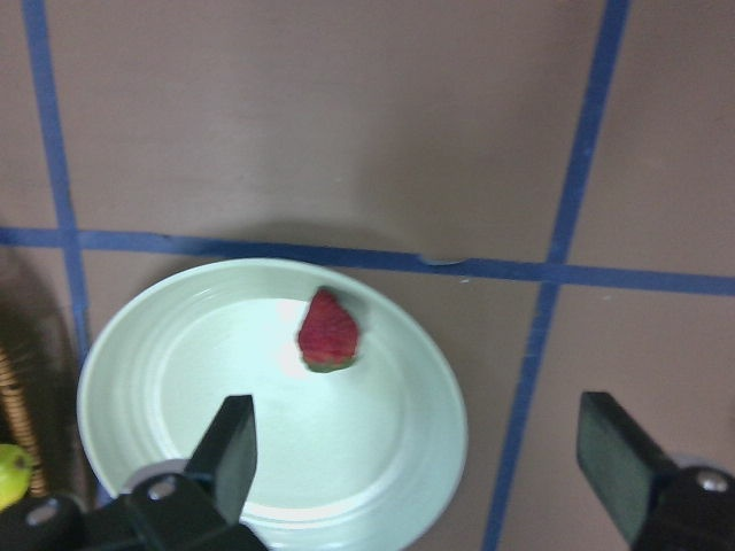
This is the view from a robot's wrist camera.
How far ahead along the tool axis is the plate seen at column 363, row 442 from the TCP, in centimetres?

around 11.7 centimetres

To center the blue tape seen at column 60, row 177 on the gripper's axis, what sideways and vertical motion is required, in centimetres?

left 16.3 centimetres and up 6.3 centimetres

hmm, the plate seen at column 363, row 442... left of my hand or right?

left

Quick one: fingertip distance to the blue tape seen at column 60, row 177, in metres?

around 0.204 metres

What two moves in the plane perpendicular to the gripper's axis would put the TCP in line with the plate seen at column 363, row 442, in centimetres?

left 2.1 centimetres and down 7.8 centimetres

